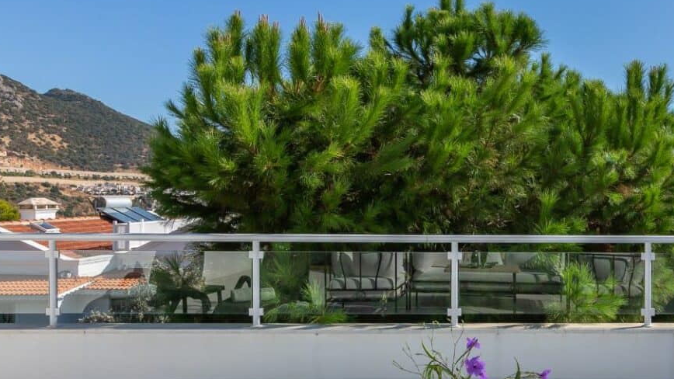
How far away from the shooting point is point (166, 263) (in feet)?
16.2

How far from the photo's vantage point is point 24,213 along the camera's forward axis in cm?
2425

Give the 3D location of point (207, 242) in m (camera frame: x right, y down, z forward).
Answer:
(-0.87, 0.38, 5.02)

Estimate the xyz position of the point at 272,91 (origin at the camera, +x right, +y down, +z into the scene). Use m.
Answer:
(-0.53, -0.84, 6.42)

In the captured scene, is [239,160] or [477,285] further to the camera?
[239,160]

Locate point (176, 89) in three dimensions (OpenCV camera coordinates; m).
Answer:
(-1.32, -0.82, 6.36)

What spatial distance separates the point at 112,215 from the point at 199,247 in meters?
12.1

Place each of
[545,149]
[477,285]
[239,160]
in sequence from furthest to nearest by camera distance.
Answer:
[545,149], [239,160], [477,285]

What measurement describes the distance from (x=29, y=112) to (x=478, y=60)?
2476 cm

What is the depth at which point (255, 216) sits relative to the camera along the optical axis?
640 cm

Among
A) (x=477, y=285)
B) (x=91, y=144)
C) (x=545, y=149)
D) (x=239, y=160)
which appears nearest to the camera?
(x=477, y=285)

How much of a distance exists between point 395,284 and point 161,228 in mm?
3571

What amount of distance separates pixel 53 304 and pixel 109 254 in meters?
0.46

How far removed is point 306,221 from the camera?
612cm

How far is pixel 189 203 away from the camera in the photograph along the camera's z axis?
22.4 ft

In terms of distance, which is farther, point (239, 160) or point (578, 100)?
point (578, 100)

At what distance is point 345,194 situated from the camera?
6.45 m

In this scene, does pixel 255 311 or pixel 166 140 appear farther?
pixel 166 140

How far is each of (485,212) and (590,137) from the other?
1.44 metres

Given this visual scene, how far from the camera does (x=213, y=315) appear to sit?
15.9ft

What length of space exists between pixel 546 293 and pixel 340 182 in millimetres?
2168

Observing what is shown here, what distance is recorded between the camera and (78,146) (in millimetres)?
28339

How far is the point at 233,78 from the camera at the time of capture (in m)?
6.37
